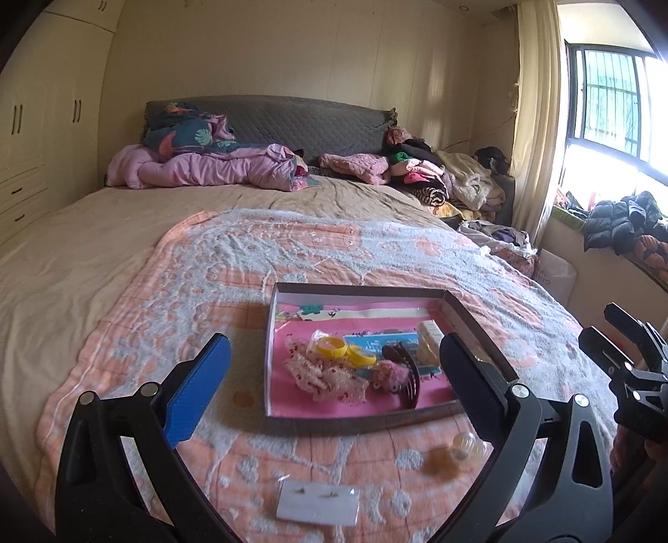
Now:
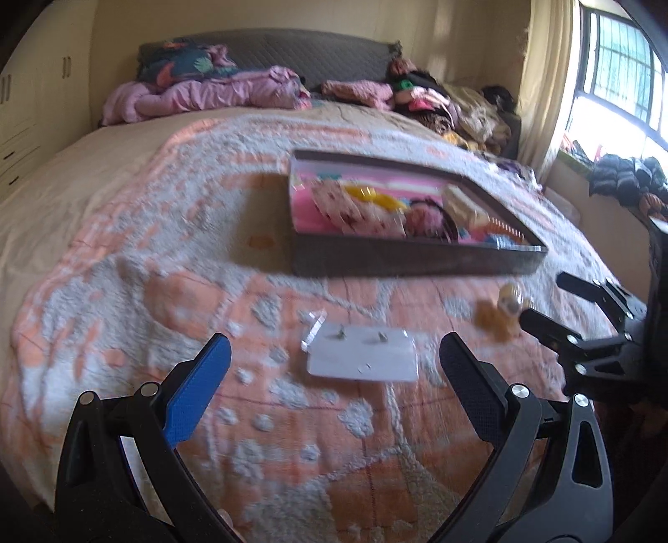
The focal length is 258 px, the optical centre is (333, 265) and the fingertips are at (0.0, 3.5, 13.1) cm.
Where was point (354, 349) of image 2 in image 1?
[311, 501]
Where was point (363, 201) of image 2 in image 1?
[332, 362]
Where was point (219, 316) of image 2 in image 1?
[212, 471]
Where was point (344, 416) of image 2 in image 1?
[302, 540]
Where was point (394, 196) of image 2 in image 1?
[370, 333]
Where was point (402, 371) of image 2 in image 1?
[345, 520]
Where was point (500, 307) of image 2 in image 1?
[450, 454]
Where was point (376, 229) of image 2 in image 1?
[341, 397]
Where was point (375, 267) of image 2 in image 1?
[338, 428]
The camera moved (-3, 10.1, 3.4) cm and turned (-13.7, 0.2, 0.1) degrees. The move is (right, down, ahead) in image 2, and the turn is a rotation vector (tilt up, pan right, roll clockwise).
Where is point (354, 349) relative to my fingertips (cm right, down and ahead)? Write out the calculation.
Match in image 1: (311, 501)
Lens distortion: too large to triangulate
Depth ~ 14.7 cm
Right of the camera ~ 1.2 cm
Down from the camera ~ 5.0 cm
From the fingertips = (right, down, depth) - fingertips = (1.2, 5.0, 14.7) - (0.0, 3.5, 13.1) = (1.2, 1.5, 1.6) cm
Is that point where the fingertips would close? no
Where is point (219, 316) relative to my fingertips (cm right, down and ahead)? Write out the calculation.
Match in image 1: (212, 471)
Lens distortion: too large to triangulate
Depth ~ 14.8 cm
Right of the camera ~ -7.1 cm
Down from the camera ~ 3.2 cm
From the fingertips = (right, down, depth) - fingertips = (-7.1, 3.2, 14.8) - (0.0, 3.5, 13.1) = (-7.1, -0.3, 1.7) cm
Is that point where the fingertips would close? no
